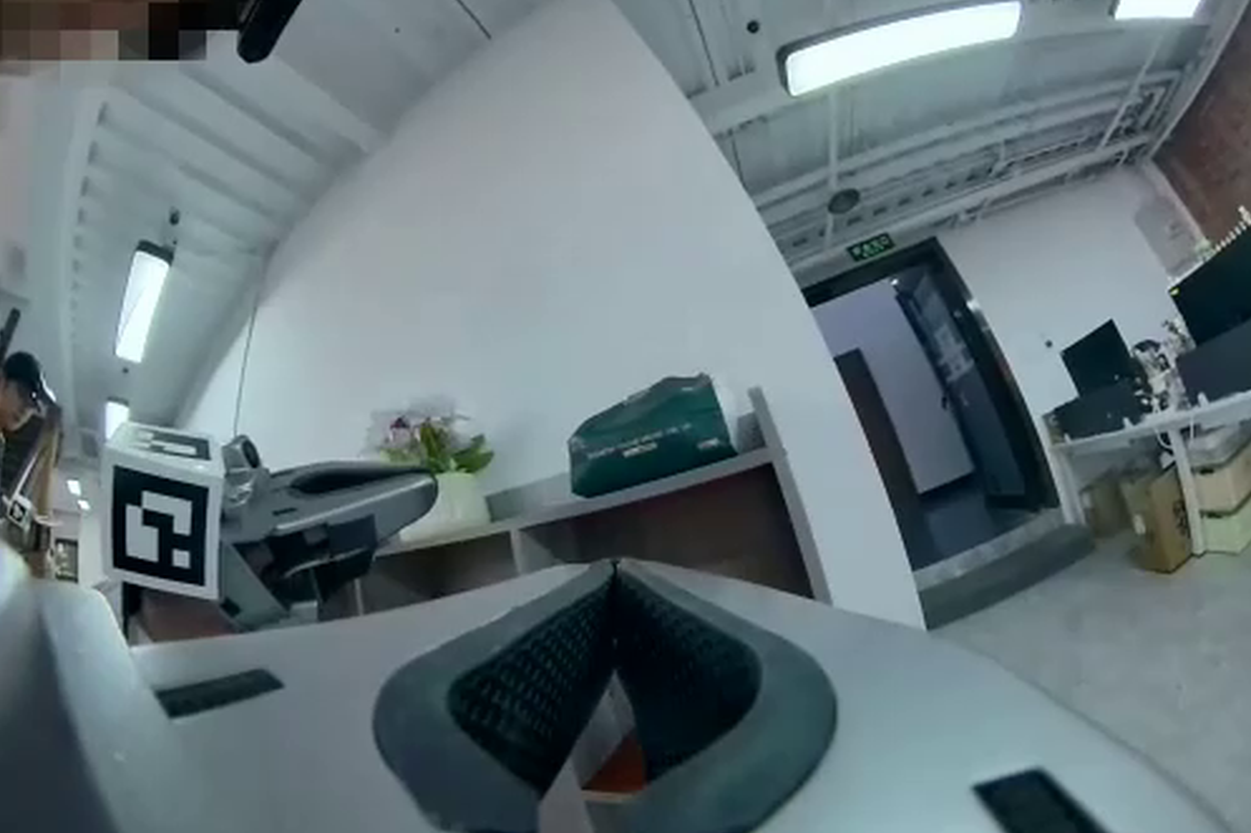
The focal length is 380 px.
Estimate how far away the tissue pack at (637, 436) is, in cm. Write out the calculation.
Actual size ≈ 15.5 cm
Edge pixels: (569, 458), (721, 410)
Size in pixels = √((721 − 569)² + (458 − 410)²) = 159 px
Depth = focal length × actual size / size in pixels = 380 × 15.5 / 159 = 37.0 cm
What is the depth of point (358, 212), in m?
1.052
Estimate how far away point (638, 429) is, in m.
0.354
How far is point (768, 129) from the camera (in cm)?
173.5
